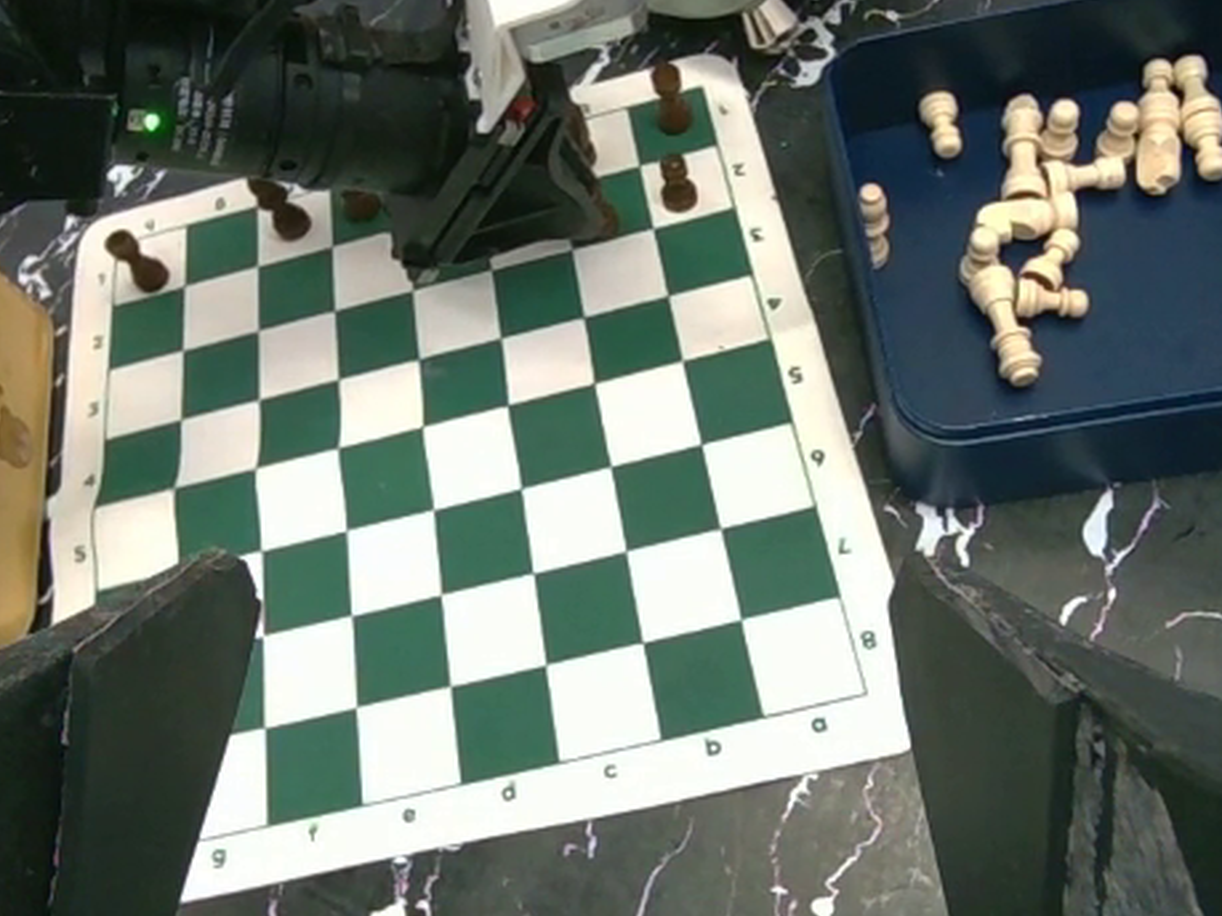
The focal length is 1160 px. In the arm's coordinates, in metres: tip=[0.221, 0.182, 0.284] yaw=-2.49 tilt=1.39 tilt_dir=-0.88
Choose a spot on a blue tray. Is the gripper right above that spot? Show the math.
Blue tray: pixel (1183, 352)
Going straight down, the gripper lands at: (766, 885)
Gap right in the picture ≈ 0.172 m
Gap up in the picture ≈ 0.181 m
Picture right, in the arm's axes = (cos(yaw), sin(yaw)) = (cos(-2.49), sin(-2.49)) = (-0.795, -0.606)
Picture up, in the arm's axes = (-sin(yaw), cos(yaw)) = (0.606, -0.795)
Move = gap right * picture right + gap up * picture up = 0.172 * (-0.795, -0.606) + 0.181 * (0.606, -0.795) = (-0.027, -0.248) m
New position = tip + move = (0.221, 0.182) + (-0.027, -0.248) = (0.194, -0.066) m
Distance to move = sqrt((-0.027)^2 + (-0.248)^2) = 0.249 m
Lined up (within 0.02 m)? 0.249 >= 0.02, so no
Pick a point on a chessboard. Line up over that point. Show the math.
Chessboard: pixel (517, 464)
Going straight down, the gripper lands at: (766, 885)
Gap right in the picture ≈ -0.088 m
Gap up in the picture ≈ 0.164 m
Picture right, in the arm's axes = (cos(yaw), sin(yaw)) = (cos(-2.49), sin(-2.49)) = (-0.795, -0.606)
Picture up, in the arm's axes = (-sin(yaw), cos(yaw)) = (0.606, -0.795)
Move = gap right * picture right + gap up * picture up = -0.088 * (-0.795, -0.606) + 0.164 * (0.606, -0.795) = (0.169, -0.077) m
New position = tip + move = (0.221, 0.182) + (0.169, -0.077) = (0.390, 0.105) m
Distance to move = sqrt(0.169^2 + (-0.077)^2) = 0.186 m
Lined up before the move (within 0.02 m)? 0.186 >= 0.02, so no
